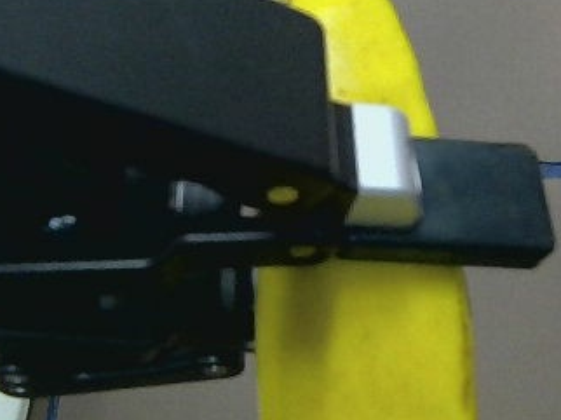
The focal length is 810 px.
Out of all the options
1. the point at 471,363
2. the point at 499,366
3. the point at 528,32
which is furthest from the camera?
the point at 528,32

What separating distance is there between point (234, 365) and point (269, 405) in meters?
0.027

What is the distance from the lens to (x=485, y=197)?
0.136 metres

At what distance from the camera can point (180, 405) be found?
1.510 feet

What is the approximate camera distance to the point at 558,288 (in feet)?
1.199

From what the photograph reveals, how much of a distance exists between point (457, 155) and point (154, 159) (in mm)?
57

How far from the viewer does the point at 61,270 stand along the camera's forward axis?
131 mm

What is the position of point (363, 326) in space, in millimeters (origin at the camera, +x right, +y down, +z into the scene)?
(14, 20, 136)

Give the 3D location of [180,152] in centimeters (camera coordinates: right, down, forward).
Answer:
(-1.3, -0.7, 10.4)

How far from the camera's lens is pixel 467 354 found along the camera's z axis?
5.31 inches

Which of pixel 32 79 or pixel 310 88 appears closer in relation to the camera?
pixel 32 79

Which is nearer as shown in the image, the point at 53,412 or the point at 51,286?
the point at 51,286

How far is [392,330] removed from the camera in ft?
0.444

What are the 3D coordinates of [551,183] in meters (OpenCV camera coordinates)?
(0.128, -0.012, 0.380)

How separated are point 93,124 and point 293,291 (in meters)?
0.057

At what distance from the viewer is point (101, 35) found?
0.323ft

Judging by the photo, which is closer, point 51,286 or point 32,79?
point 32,79

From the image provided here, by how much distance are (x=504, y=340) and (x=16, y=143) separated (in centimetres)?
31.0

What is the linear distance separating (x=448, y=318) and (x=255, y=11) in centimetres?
6.1

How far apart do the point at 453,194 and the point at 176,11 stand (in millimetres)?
57

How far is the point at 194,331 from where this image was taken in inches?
6.25

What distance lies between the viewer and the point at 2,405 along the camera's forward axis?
0.533 metres

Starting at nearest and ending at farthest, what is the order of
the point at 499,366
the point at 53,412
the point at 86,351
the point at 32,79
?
the point at 32,79
the point at 86,351
the point at 499,366
the point at 53,412
